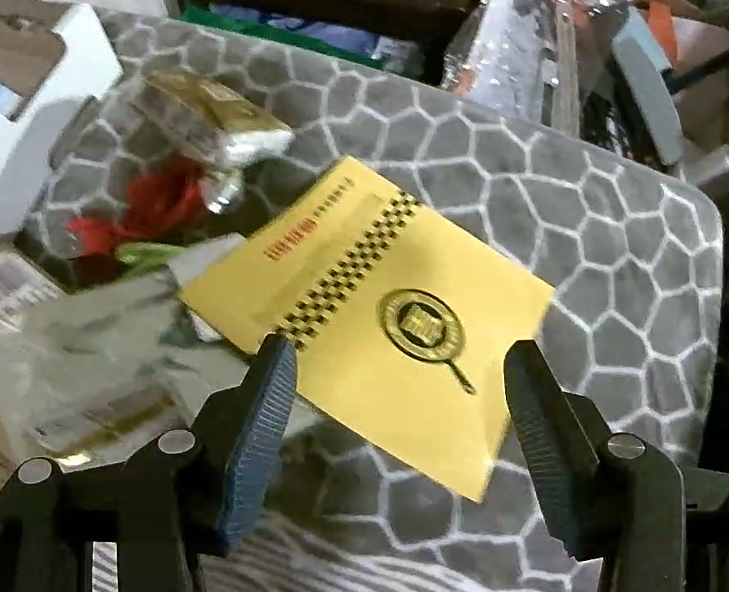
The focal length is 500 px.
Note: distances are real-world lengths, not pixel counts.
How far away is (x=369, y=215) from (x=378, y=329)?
0.063 metres

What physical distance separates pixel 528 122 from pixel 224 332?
0.206 meters

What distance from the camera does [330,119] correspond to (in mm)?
263

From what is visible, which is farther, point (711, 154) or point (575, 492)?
point (711, 154)

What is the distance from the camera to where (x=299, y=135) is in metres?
0.260

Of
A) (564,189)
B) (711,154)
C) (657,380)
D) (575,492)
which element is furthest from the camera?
(711,154)

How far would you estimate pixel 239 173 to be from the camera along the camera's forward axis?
249mm

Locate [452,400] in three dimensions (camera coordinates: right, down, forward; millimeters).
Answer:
(33, 40, 186)

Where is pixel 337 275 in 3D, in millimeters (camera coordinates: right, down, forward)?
(-11, -8, 207)

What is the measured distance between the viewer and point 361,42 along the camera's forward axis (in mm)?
677

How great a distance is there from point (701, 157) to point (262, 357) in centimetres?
55.7

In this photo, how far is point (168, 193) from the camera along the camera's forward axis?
0.226 meters

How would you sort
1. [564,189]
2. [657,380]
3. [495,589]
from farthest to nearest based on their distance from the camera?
[564,189] > [657,380] > [495,589]

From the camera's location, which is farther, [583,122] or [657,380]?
[583,122]

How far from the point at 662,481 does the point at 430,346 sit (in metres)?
0.137

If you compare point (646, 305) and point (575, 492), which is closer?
point (575, 492)

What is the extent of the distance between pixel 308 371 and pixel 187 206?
0.351ft

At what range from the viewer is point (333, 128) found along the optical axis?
262mm

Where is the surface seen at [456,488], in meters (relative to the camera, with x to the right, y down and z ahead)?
(0.030, 0.066, 0.160)

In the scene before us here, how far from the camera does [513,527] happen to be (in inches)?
8.04

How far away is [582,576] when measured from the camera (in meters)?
0.195

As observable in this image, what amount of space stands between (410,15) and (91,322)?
0.575 m

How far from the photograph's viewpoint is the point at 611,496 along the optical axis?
0.071m
